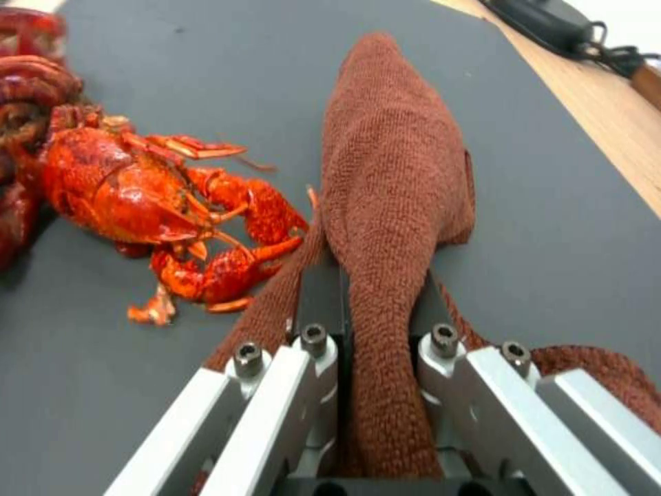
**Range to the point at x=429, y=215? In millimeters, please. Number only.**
110

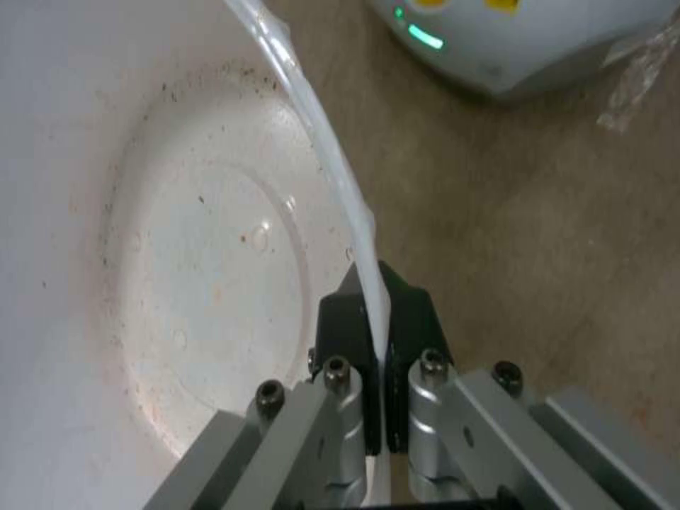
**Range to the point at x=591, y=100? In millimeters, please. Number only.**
602

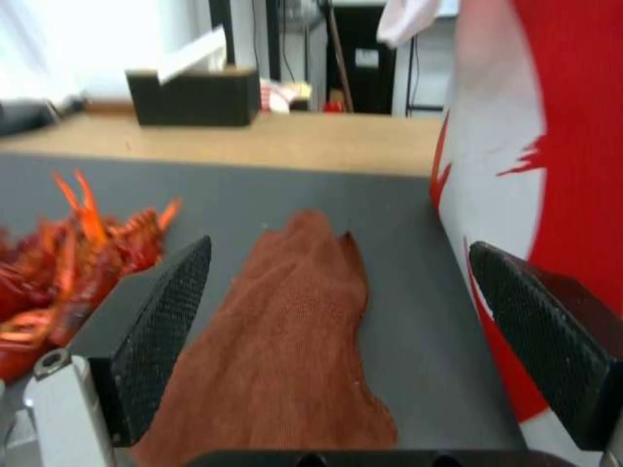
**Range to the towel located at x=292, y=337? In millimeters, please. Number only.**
197

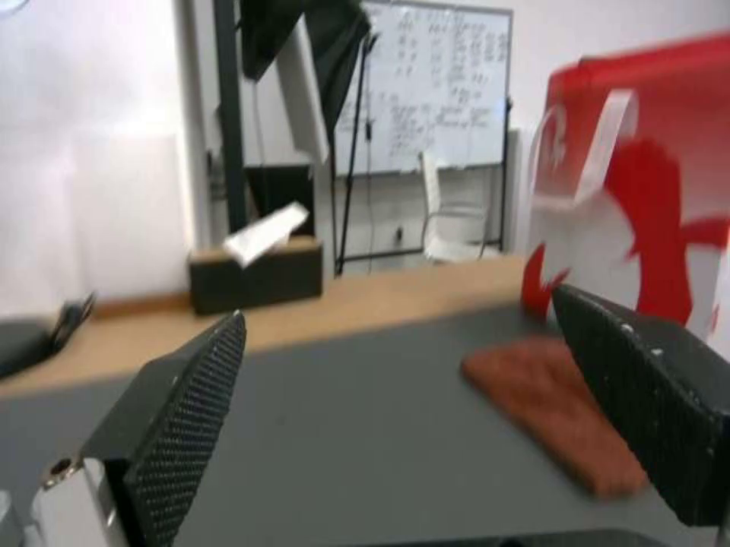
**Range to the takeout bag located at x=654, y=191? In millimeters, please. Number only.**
444

